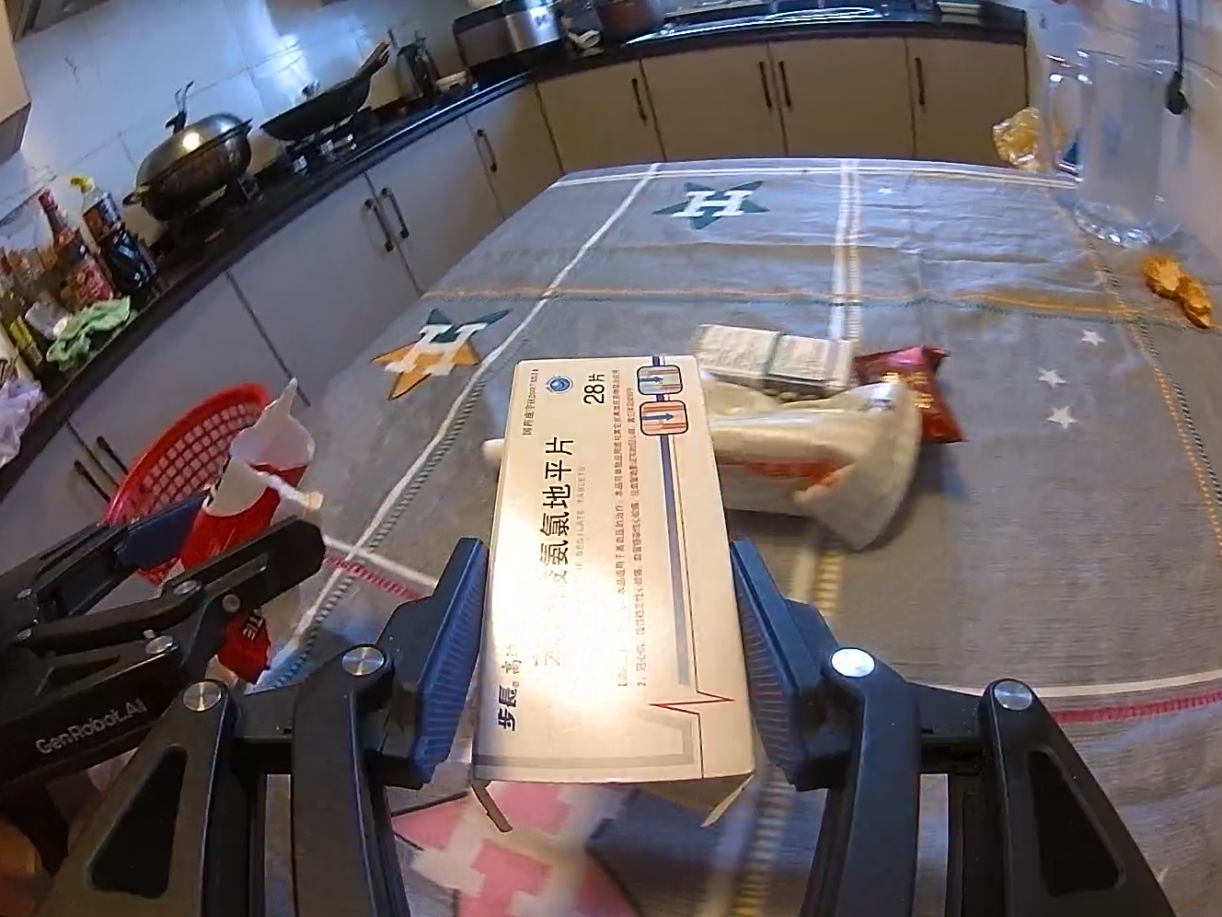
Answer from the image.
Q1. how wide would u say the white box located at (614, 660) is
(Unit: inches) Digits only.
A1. 1.9

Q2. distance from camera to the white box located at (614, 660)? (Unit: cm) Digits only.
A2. 9.6

